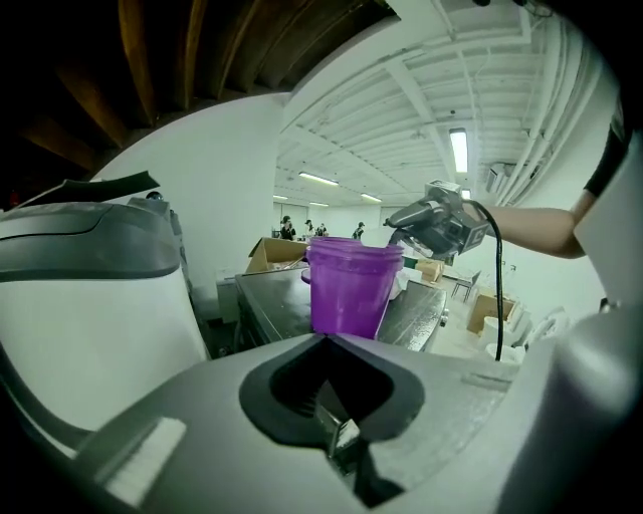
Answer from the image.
camera depth of the tub at (352,286) (cm) = 20.1
farther one between pixel (257,191) and pixel (301,183) = pixel (301,183)
pixel (269,314) depth (cm) = 29.5
